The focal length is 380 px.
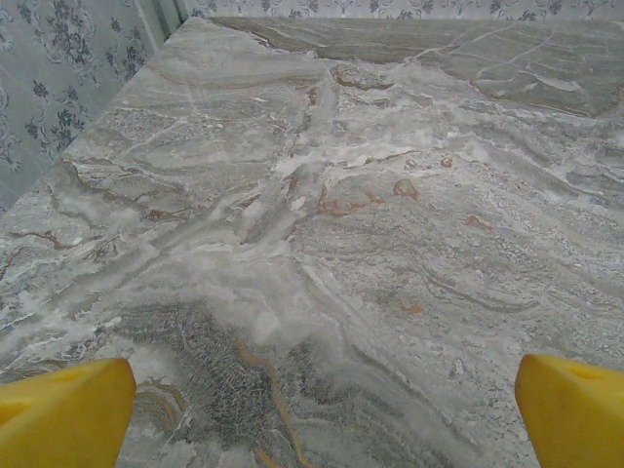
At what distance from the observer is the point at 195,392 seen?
0.510 ft

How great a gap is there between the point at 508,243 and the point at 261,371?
0.132 m

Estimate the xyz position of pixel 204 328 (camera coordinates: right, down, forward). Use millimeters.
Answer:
(-51, 42, 173)

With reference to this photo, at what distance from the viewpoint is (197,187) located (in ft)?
0.759

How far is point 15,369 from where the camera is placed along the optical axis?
168 millimetres

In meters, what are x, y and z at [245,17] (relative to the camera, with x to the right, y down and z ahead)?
(-0.073, -0.221, 0.385)

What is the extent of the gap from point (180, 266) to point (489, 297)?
0.491 feet

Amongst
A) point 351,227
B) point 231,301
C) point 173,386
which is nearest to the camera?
point 173,386

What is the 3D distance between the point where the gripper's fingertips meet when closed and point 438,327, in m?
0.088

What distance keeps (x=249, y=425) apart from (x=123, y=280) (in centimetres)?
10.0

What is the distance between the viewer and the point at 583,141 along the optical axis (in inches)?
9.05

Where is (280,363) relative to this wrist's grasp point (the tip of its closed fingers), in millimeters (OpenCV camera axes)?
(-17, 19, 67)

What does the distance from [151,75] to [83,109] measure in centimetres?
7.8

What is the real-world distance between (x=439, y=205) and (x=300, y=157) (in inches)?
3.53

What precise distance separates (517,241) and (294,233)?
0.112 m

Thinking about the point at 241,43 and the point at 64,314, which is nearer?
the point at 64,314

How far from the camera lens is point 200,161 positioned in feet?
0.809

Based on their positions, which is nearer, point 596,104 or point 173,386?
point 173,386

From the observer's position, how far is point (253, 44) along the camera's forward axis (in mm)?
344

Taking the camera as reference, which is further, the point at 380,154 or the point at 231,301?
the point at 380,154

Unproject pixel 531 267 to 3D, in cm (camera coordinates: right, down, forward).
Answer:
(10.1, 1.6, 17.9)

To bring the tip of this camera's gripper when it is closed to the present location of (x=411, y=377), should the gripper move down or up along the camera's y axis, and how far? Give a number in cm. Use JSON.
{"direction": "down", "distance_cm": 2.2}

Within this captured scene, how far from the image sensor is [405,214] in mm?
205

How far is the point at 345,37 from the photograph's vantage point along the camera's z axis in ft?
1.112

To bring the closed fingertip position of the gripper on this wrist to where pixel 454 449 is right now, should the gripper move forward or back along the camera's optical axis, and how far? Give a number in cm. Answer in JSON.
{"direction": "forward", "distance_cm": 4.2}

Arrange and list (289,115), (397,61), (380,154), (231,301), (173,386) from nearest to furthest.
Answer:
(173,386)
(231,301)
(380,154)
(289,115)
(397,61)

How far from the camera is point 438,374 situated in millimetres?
152
